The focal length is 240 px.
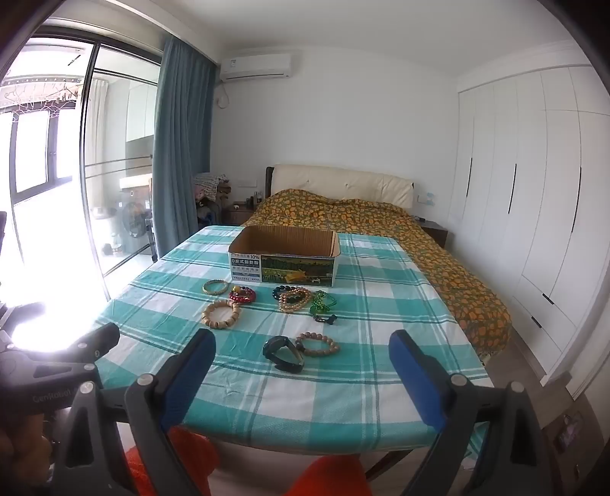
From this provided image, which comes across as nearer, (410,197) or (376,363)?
(376,363)

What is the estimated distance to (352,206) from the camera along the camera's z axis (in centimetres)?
240.2

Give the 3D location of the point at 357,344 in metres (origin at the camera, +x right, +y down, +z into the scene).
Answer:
(0.110, 0.154, 0.423)

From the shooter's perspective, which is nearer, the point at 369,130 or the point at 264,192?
the point at 369,130

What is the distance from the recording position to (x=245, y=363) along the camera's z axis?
1.209ft

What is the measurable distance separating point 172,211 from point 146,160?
3.448ft

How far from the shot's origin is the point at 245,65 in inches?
76.88

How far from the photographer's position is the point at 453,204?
2.509 meters

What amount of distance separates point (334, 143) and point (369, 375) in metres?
2.657

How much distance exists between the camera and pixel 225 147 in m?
2.586

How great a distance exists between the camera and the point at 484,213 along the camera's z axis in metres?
1.864

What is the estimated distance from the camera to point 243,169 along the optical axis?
2.685 metres

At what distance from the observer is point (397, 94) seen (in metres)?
2.104

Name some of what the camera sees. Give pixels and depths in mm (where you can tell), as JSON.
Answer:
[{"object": "yellow-green bangle", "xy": [214, 286]}, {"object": "blue curtain", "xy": [179, 145], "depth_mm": 1728}, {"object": "black watch", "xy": [284, 353], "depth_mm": 396}, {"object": "bed", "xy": [381, 225], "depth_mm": 2234}, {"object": "open cardboard box", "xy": [284, 263], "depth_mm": 587}, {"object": "teal checked table", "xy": [362, 382], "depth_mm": 339}]

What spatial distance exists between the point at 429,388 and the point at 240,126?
10.010 ft

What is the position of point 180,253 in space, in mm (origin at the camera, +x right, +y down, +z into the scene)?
(-425, -36, 754)

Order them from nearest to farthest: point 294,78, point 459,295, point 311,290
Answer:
point 311,290 → point 459,295 → point 294,78

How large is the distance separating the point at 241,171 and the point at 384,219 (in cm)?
179.0
